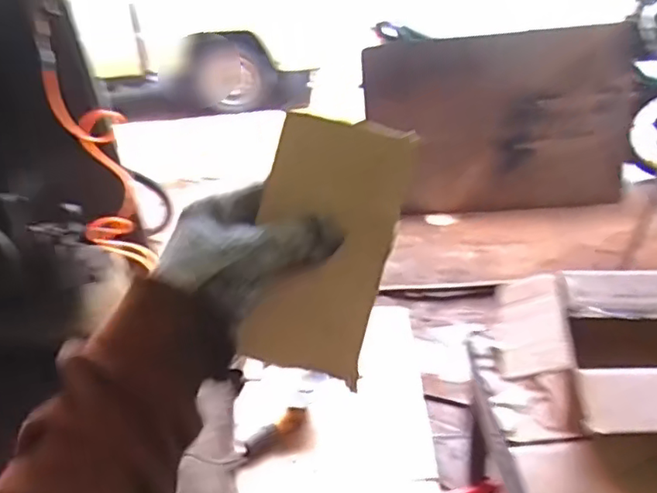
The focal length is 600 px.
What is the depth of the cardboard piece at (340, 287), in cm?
38.4
